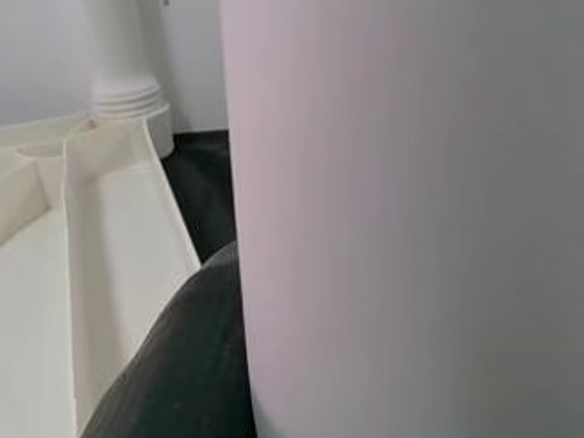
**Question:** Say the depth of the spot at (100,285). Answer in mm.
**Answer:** About 327 mm from the camera.

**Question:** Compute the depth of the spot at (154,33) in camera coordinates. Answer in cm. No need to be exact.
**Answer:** Maybe 49 cm.

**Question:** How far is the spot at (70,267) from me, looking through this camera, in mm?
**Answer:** Depth: 339 mm.

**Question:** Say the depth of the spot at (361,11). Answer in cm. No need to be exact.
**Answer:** Around 5 cm.

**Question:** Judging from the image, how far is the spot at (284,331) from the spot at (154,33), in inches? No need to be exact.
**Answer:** It's about 18 in.

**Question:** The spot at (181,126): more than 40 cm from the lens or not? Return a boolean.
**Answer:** True

